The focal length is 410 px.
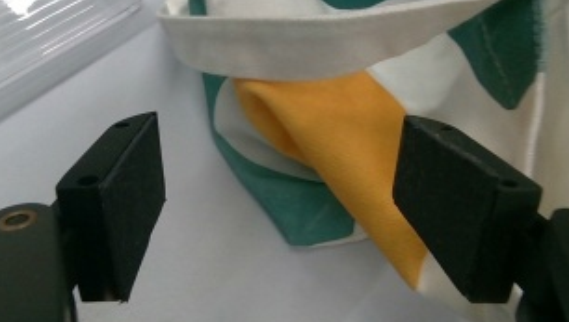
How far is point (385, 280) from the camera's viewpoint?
21.3 centimetres

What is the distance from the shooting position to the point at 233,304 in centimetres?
19.7

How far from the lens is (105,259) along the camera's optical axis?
75mm

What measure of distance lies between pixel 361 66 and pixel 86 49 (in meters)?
0.192

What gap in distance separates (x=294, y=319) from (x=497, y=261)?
136 mm

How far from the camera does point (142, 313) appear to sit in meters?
0.189

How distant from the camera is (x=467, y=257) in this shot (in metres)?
0.085

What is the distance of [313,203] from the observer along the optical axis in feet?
0.709

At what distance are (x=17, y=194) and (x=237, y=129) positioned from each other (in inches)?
4.80

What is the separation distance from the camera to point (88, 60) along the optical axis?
24.7cm

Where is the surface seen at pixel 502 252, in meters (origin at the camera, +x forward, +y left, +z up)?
(0.081, -0.042, -0.017)

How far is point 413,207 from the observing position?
10.4cm

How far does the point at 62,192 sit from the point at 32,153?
0.177 m

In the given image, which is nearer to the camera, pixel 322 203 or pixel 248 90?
pixel 248 90

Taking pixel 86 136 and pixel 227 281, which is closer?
pixel 227 281

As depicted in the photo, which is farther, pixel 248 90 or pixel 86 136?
pixel 86 136

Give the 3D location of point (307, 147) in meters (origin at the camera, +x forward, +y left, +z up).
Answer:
(0.157, -0.009, 0.005)

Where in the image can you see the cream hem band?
(343, 45)
